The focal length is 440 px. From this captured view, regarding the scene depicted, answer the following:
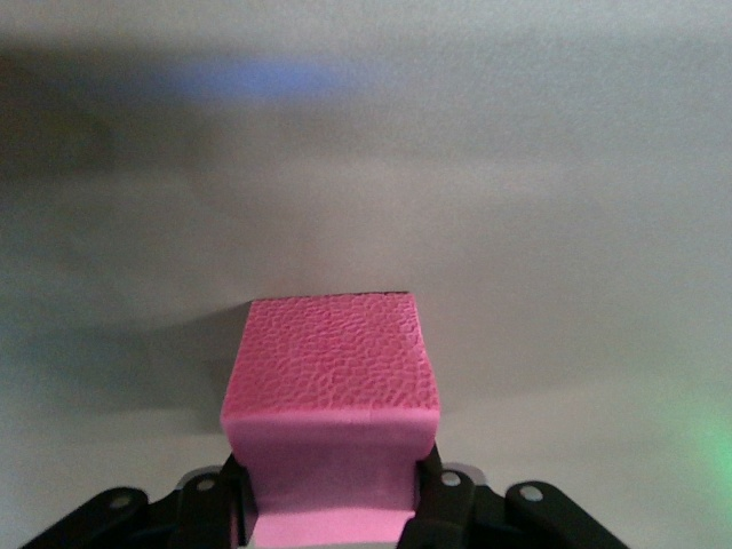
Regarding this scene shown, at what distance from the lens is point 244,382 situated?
118 millimetres

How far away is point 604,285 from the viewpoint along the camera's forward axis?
176 millimetres

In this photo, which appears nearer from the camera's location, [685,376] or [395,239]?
[395,239]

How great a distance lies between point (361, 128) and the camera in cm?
13.5

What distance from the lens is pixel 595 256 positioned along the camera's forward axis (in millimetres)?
169

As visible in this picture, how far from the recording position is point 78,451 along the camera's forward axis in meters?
0.20

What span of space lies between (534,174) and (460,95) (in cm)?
3.8

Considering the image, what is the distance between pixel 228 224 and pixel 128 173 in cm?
3.3

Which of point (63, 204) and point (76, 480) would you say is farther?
point (76, 480)

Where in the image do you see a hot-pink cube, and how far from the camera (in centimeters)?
(329, 395), 11.4 centimeters

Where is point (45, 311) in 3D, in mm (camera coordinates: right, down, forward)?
(-117, 13, 158)

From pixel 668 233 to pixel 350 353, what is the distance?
0.428ft

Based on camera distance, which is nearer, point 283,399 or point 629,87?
point 283,399

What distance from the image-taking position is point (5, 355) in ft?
0.55

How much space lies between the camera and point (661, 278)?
0.18 meters

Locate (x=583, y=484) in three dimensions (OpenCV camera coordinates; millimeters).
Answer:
(123, 119, 251)

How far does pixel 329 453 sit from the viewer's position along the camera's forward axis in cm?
11.5

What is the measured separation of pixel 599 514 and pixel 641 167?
0.740ft
